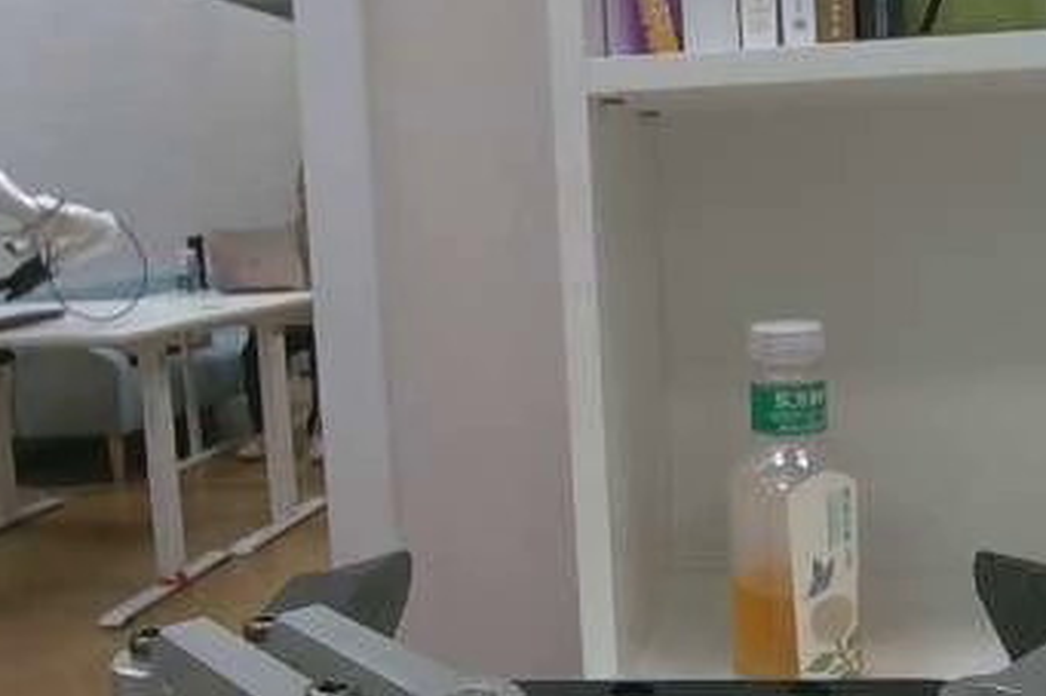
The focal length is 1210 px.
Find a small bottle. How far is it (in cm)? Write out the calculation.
Position in the image: (796, 510)
Edge pixels: (730, 502), (856, 499)
Apparent span = √((856 - 730)² + (502 - 499)²) = 126 px
Real span ≈ 6.6 cm
Depth = focal length · real span / apparent span = 1210 · 6.6 / 126 = 63.4 cm
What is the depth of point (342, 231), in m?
0.89
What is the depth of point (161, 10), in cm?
561.8
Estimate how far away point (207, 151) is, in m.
5.87
